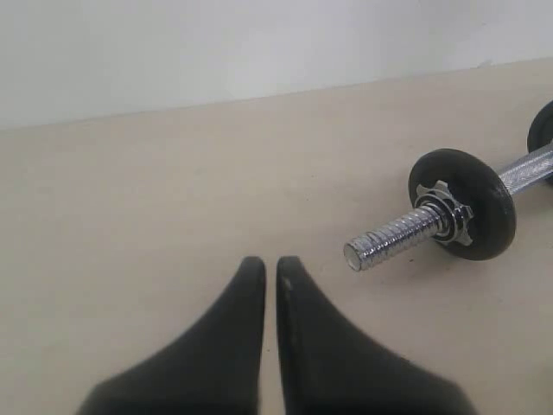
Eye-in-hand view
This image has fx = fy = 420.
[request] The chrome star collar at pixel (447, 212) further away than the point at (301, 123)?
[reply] Nope.
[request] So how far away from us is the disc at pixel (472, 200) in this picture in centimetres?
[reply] 29.0cm.
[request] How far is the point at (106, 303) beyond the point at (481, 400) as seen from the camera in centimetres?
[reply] 9.7cm.
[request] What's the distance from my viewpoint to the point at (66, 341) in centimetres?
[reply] 31.7cm.
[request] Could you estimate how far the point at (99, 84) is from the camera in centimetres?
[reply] 61.7cm.
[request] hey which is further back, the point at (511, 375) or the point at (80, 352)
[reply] The point at (80, 352).
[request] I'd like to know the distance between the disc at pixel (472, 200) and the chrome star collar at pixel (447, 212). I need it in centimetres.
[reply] 1.8cm.
